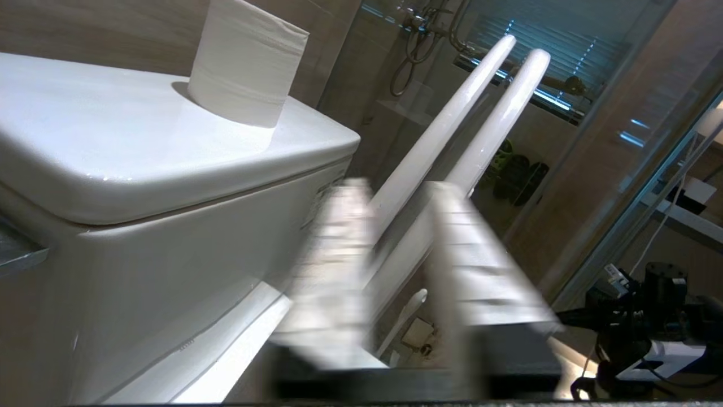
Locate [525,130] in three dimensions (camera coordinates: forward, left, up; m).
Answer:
(1.459, -0.642, 0.301)

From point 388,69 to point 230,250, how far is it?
3.287ft

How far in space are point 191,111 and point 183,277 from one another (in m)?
0.138

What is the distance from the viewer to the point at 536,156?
4.810 feet

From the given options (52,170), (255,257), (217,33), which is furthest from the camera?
(255,257)

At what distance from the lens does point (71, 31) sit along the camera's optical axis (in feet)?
1.140

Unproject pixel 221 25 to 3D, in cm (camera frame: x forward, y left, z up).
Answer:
(31.0, 12.1, 15.4)

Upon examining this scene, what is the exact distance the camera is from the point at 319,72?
80.0 centimetres

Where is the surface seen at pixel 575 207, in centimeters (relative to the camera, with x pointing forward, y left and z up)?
(127.1, -73.5, -0.2)

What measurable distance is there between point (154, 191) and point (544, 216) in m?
1.511

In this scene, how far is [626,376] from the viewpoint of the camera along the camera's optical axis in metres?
0.613

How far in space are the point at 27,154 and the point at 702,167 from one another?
158.9 cm

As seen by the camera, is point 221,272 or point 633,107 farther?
point 633,107

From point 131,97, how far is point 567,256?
4.070 feet

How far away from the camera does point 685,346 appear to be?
57.3 centimetres

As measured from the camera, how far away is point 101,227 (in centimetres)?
18.2

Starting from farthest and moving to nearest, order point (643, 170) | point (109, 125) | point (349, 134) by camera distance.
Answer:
point (643, 170) > point (349, 134) > point (109, 125)

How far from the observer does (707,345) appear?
564mm

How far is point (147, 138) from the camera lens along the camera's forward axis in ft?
0.745

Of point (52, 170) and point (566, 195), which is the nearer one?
point (52, 170)

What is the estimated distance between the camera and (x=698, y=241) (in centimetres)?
107.5

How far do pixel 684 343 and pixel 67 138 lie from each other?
0.805 m

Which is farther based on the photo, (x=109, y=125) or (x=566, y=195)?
(x=566, y=195)
